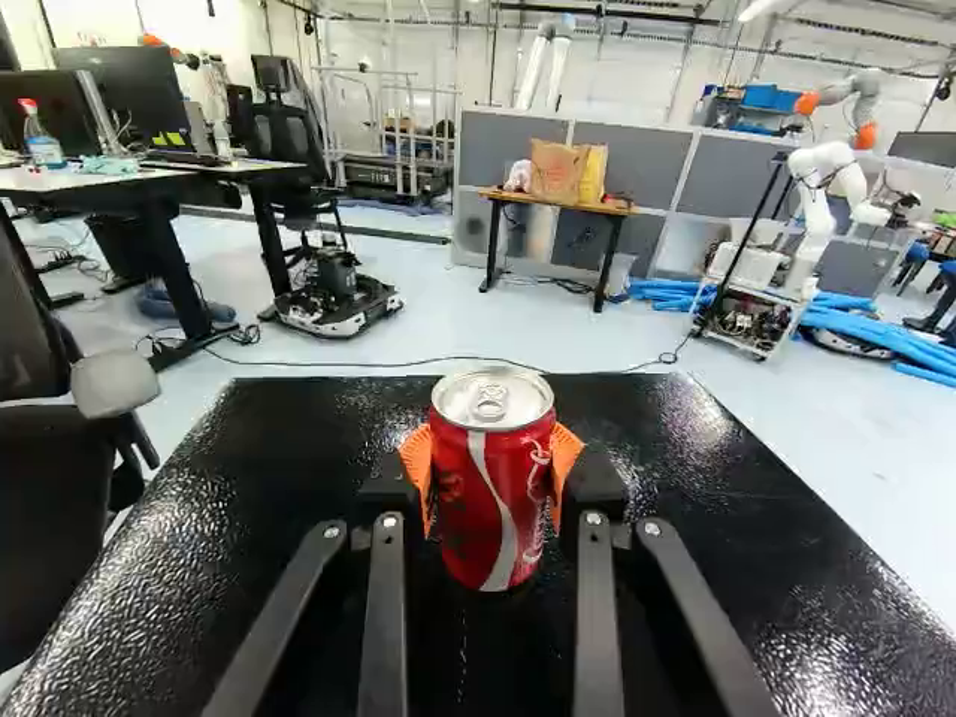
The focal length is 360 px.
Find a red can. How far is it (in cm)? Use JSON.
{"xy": [493, 414], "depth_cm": 15.6}
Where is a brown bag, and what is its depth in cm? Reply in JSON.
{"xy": [556, 163], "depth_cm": 203.0}
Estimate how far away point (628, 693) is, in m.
0.156
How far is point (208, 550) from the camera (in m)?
0.191
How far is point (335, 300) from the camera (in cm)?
199.3
